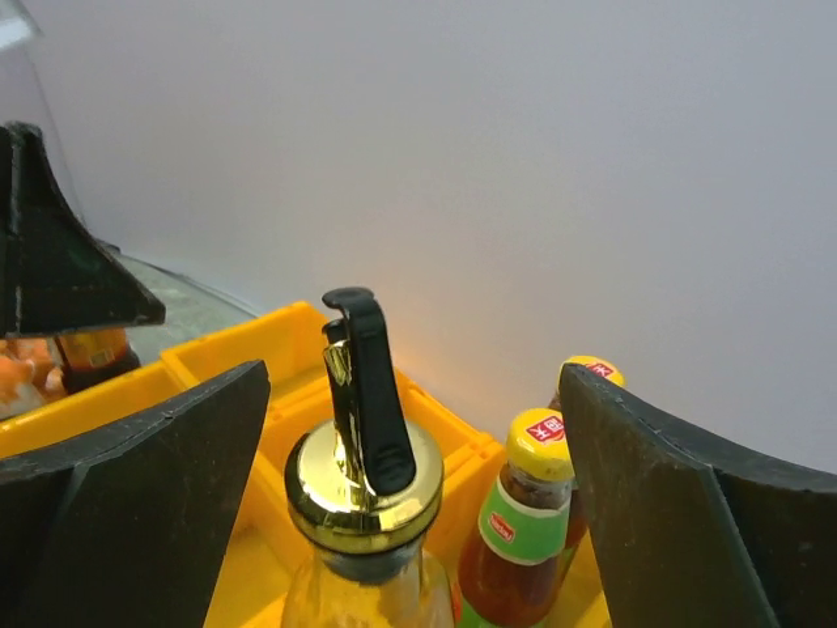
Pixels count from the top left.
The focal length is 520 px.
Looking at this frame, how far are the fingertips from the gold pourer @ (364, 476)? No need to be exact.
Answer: The gold pourer @ (364, 476) is 5 cm away.
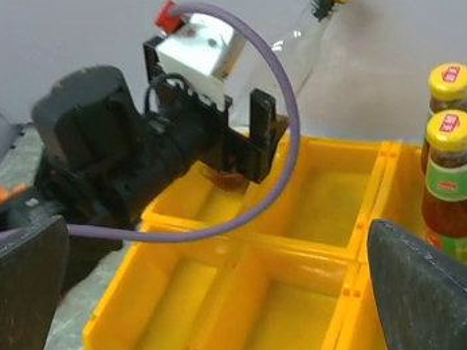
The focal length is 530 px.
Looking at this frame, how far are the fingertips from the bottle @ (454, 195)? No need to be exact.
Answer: The bottle @ (454, 195) is 31 cm away.
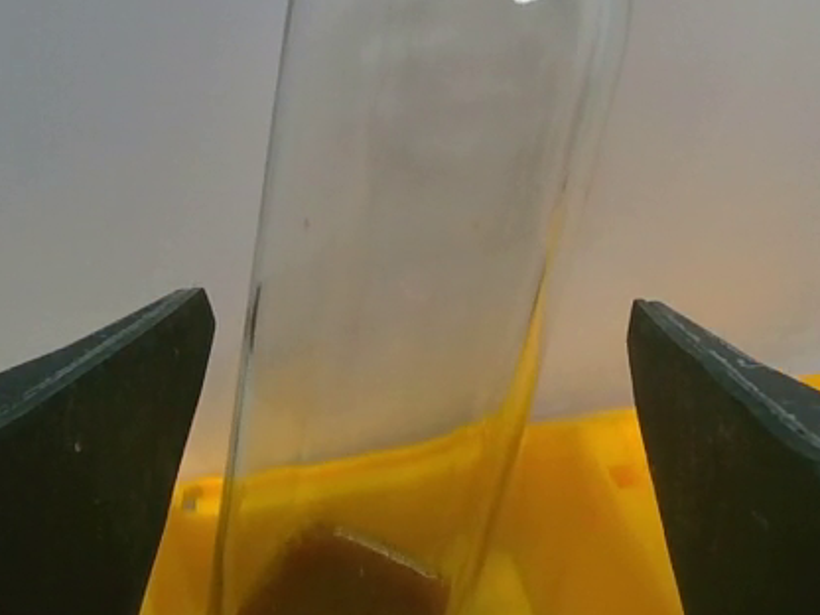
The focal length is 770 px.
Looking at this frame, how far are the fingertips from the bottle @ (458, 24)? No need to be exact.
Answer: The bottle @ (458, 24) is 7 cm away.
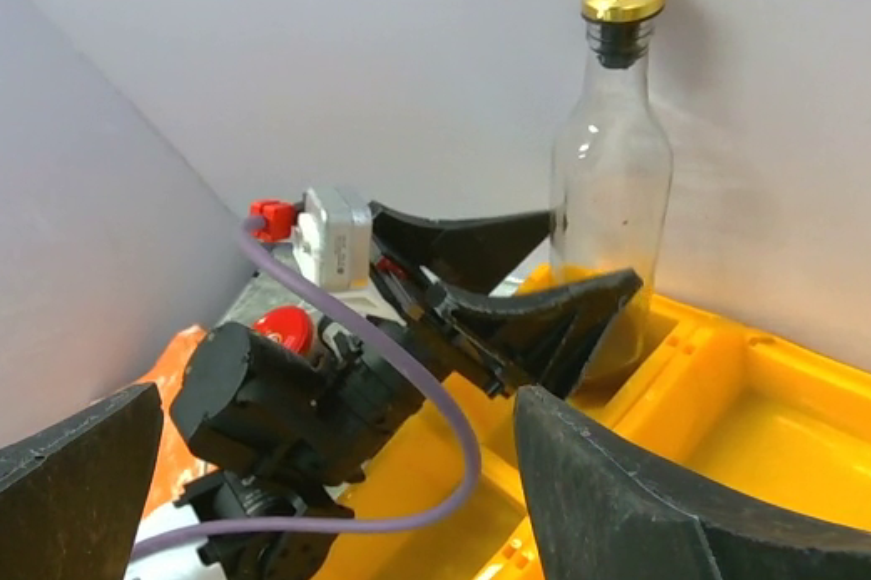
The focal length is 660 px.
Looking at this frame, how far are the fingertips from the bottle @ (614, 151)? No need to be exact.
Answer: The bottle @ (614, 151) is 24 cm away.
